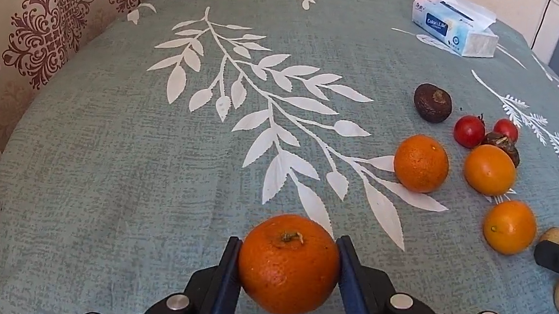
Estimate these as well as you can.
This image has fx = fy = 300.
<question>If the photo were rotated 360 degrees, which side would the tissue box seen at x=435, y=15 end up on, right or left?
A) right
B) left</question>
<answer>A</answer>
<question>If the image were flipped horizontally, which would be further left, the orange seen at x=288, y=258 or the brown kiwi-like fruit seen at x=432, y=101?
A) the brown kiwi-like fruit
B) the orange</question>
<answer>A</answer>
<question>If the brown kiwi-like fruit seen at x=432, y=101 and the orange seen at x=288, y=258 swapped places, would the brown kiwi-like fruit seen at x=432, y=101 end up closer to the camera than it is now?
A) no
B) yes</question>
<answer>B</answer>
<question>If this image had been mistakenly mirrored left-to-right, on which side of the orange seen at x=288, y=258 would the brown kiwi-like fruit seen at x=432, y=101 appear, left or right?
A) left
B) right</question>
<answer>A</answer>
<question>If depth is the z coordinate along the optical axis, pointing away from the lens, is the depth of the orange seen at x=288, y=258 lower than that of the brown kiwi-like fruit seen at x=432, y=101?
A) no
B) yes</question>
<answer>B</answer>
